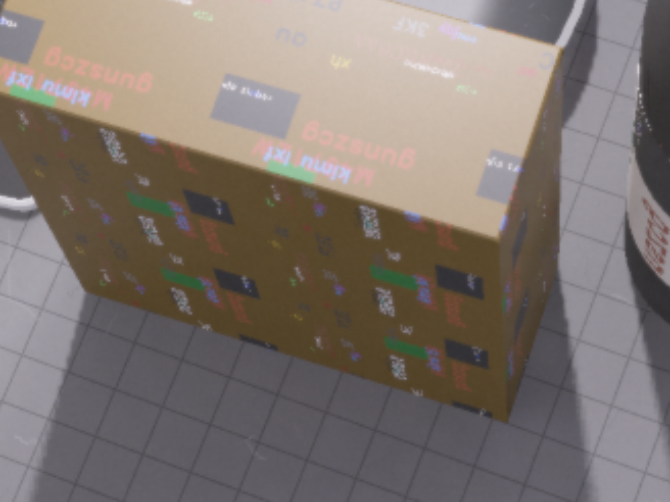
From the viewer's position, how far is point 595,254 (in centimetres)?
91.8

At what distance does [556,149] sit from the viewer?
792 millimetres

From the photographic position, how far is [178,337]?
0.920 meters

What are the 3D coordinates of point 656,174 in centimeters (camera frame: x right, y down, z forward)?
(9.5, -2.3, 79.3)

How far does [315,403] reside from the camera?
0.909 m

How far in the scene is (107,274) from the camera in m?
0.892

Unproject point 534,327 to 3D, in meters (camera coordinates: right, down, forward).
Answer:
(0.066, 0.026, 0.893)

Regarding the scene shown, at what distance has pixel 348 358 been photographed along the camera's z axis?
35.02 inches

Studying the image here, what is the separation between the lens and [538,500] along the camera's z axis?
893mm

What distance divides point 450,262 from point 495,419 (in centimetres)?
16.7

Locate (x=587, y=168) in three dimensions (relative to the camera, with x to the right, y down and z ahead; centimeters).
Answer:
(8.7, -2.9, 92.8)

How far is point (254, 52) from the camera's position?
2.407ft

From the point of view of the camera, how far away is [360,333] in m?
0.853
